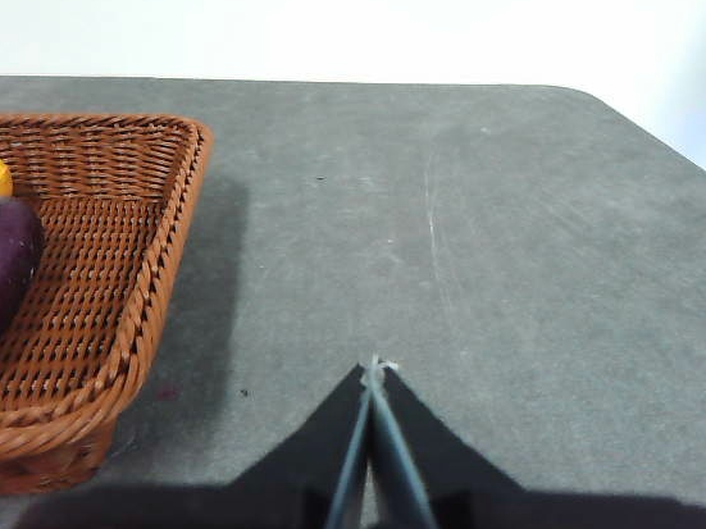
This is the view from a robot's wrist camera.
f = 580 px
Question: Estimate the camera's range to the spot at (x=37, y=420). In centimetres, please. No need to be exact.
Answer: 19 centimetres.

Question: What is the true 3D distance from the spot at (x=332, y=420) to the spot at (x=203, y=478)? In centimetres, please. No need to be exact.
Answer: 17 centimetres.

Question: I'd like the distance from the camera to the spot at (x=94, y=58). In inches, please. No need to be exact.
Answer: 27 inches.

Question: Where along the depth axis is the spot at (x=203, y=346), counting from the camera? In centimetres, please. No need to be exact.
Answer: 32 centimetres.

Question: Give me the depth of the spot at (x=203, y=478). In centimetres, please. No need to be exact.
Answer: 25 centimetres.

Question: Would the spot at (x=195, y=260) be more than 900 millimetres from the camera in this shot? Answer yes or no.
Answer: No.

